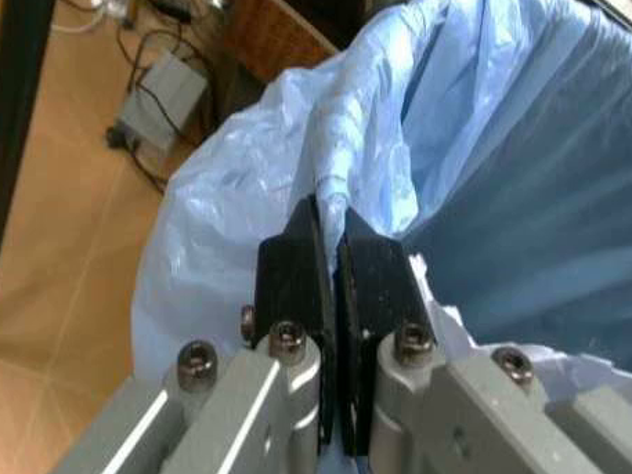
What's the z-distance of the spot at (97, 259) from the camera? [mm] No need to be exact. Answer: ~868mm
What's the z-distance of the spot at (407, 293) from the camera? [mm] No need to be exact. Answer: ~96mm
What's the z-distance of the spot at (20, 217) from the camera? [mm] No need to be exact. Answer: ~829mm
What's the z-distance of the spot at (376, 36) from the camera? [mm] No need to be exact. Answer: ~157mm
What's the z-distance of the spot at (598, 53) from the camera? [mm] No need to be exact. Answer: ~187mm
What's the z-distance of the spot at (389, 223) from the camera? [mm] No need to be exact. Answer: ~172mm
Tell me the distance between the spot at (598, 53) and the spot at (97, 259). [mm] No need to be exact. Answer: ~884mm
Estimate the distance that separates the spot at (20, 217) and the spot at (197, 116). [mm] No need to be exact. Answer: ~473mm
